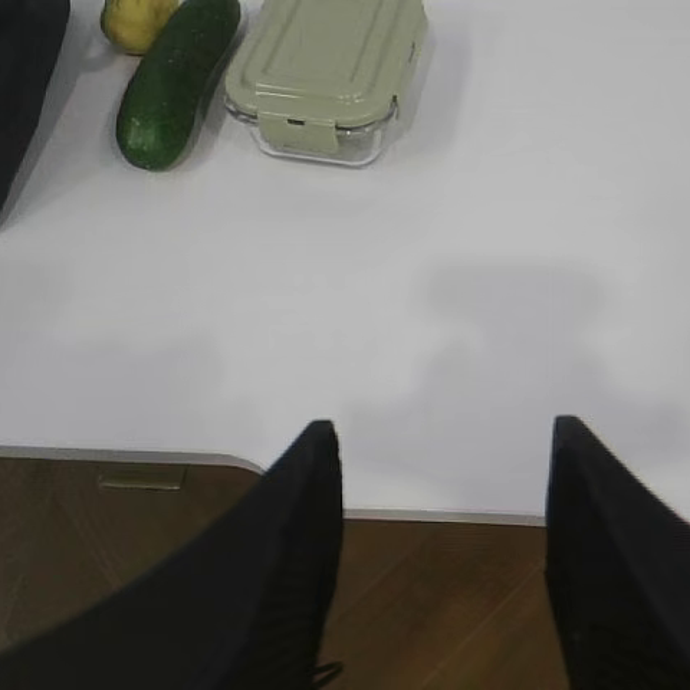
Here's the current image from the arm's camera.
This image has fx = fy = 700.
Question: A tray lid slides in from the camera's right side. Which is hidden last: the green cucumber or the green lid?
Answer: The green cucumber

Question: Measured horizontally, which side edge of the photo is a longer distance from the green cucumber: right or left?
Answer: Right

